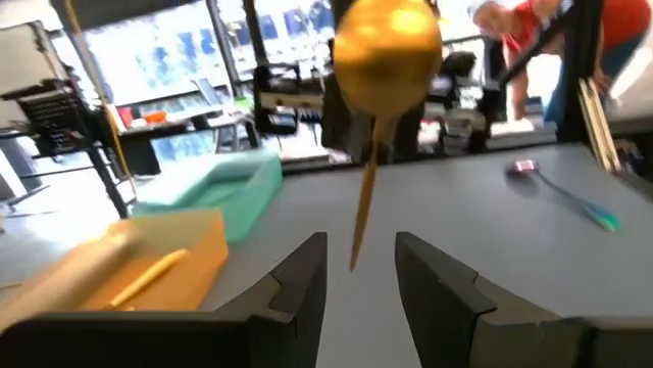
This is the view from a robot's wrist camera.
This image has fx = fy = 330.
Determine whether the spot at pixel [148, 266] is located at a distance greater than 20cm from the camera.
Yes
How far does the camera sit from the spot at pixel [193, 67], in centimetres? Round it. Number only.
319
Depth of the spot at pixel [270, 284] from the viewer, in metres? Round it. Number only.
0.07
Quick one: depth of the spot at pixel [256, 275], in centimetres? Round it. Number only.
42
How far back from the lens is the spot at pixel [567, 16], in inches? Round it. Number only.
20
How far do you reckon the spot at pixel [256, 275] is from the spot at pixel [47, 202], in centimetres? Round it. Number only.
418
